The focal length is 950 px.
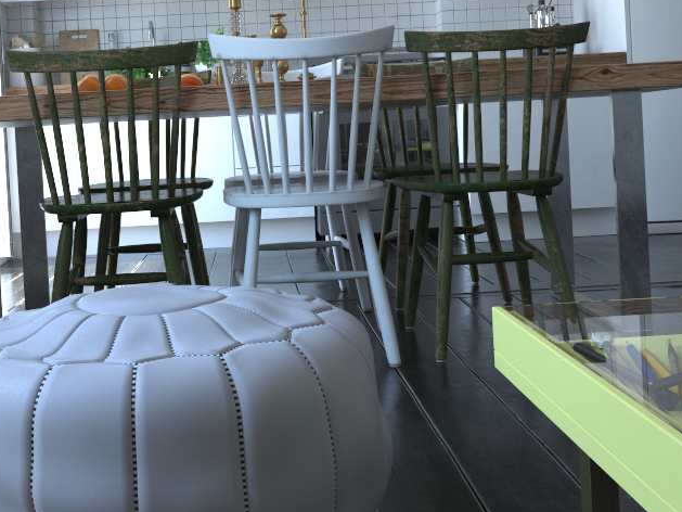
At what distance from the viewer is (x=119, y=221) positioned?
331 centimetres

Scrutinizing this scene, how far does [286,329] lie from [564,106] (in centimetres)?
146

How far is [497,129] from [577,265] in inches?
37.8

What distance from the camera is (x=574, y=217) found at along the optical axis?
4748 millimetres

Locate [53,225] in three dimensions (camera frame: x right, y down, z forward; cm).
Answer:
(-146, -15, 476)

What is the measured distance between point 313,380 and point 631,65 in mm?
1634

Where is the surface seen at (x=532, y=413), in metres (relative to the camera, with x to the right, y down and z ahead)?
(0.38, 0.31, 2.02)

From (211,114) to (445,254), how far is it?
736mm

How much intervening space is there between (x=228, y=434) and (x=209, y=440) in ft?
0.07

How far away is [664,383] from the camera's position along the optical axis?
25.2ft

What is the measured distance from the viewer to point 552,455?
1.79m

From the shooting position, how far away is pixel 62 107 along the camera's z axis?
230cm

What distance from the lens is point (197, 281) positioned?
10.0 ft

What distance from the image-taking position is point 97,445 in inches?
40.3

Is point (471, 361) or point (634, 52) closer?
point (471, 361)

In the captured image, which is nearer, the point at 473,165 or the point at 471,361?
the point at 471,361

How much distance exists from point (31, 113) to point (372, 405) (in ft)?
4.79

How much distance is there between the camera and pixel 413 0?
17.4 feet

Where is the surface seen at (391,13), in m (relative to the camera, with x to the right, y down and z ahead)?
(0.29, -1.36, 5.29)

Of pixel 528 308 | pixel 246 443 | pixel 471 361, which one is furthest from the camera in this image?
pixel 528 308

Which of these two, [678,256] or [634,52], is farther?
[634,52]

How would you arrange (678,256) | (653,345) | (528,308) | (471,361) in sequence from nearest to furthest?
1. (471,361)
2. (678,256)
3. (528,308)
4. (653,345)

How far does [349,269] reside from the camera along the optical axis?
4.02 metres
